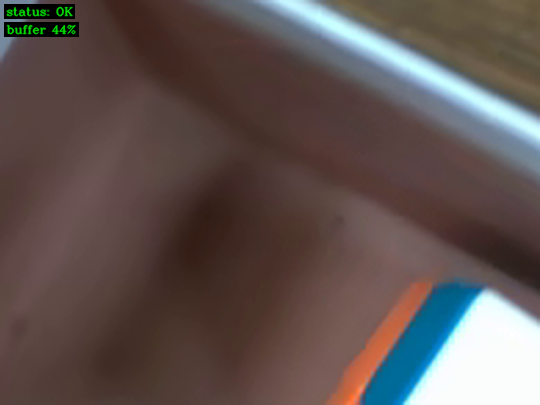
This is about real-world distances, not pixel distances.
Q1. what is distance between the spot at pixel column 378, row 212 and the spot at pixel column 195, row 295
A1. 3.8 cm

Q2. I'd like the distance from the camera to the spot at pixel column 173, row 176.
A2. 17.5 cm

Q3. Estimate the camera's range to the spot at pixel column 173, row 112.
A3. 17.6 cm

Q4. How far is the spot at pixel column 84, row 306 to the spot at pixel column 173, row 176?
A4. 3.1 cm

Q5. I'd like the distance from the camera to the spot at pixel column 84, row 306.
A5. 17.3 cm

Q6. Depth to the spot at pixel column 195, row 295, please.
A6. 17.4 cm

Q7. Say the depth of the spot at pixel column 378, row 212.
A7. 17.4 cm

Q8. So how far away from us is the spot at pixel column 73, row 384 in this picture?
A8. 17.2 cm

